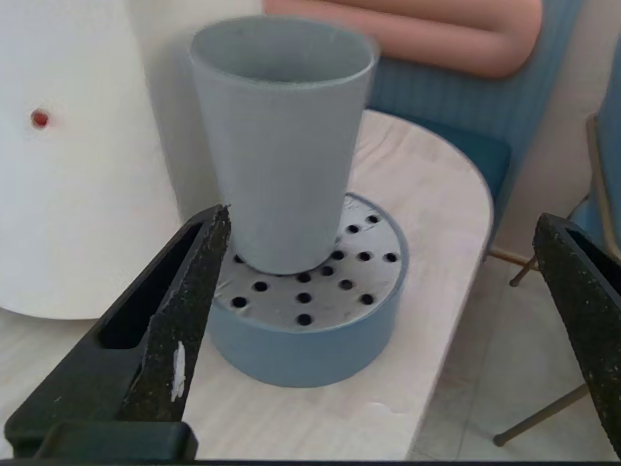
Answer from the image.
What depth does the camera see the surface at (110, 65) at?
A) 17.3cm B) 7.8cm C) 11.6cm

A

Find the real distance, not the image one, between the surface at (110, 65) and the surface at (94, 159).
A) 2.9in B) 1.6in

B

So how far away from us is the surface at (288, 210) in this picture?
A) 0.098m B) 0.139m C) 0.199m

C

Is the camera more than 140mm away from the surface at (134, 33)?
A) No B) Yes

B

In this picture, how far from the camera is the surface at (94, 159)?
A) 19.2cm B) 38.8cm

A

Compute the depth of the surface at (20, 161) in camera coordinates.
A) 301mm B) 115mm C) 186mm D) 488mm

C

